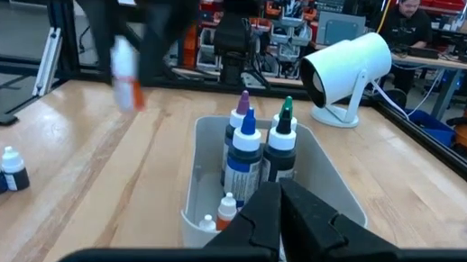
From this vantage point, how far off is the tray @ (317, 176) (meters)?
0.321 m
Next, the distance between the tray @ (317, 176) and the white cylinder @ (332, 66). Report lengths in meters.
0.289 m
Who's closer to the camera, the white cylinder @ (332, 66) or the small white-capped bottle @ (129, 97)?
the small white-capped bottle
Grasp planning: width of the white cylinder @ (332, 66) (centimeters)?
8.3 cm
